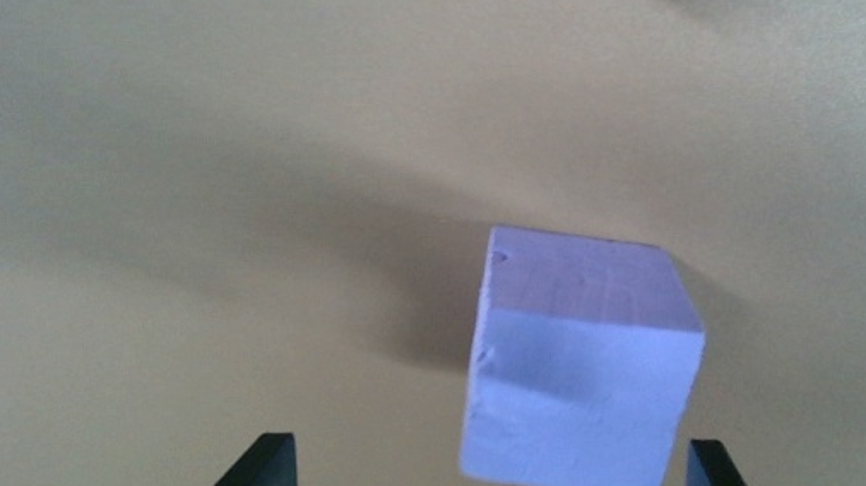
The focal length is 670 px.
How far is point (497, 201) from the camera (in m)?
0.22
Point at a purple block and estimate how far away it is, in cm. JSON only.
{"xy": [587, 343], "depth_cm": 17.1}
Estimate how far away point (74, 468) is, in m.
0.26
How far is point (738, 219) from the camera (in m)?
0.22
